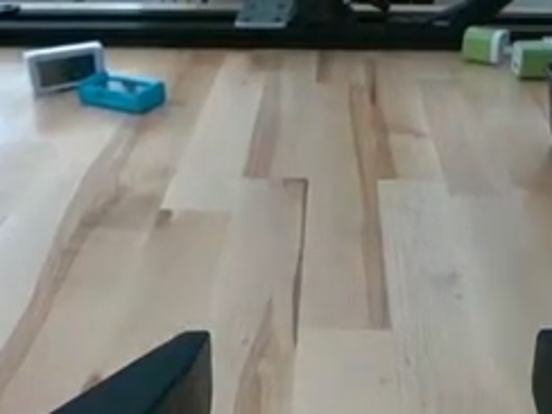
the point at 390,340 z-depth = 0.314 m
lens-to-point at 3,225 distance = 0.411 m
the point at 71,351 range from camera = 0.313 m
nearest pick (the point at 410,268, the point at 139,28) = the point at 410,268
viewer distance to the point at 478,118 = 0.543 m
